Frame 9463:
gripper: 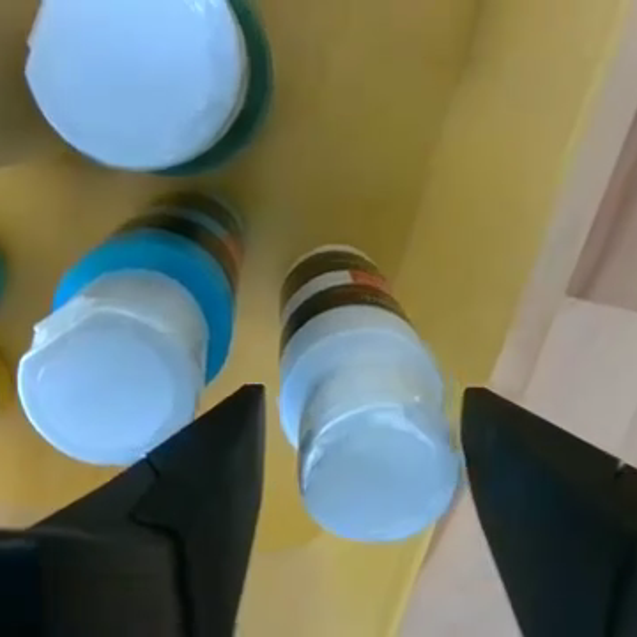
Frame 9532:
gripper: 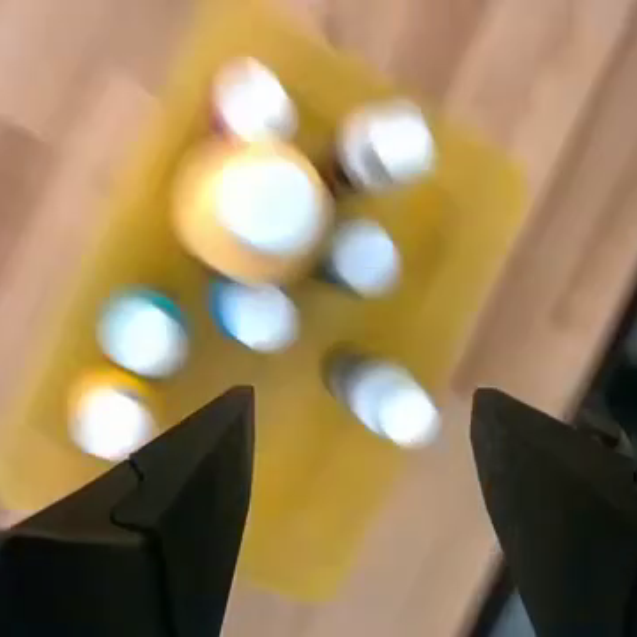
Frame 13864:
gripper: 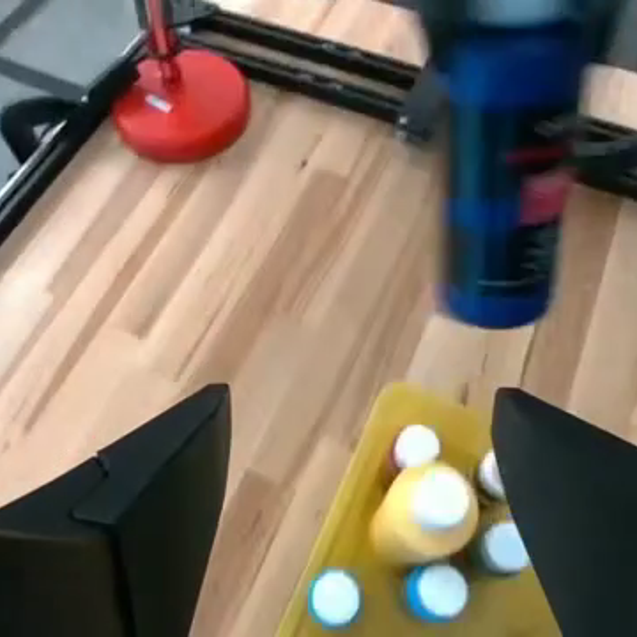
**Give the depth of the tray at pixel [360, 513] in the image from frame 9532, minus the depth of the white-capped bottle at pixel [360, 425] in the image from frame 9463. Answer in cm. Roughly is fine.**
27 cm

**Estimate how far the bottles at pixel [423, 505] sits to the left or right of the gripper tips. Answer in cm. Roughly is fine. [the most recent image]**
right: 5 cm

